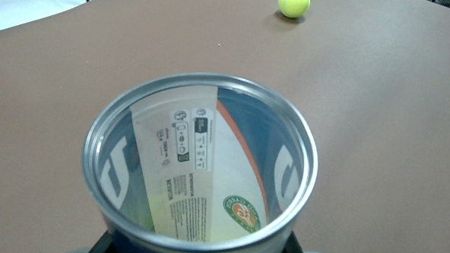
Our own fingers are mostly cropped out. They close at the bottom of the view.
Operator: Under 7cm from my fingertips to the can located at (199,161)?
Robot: Yes
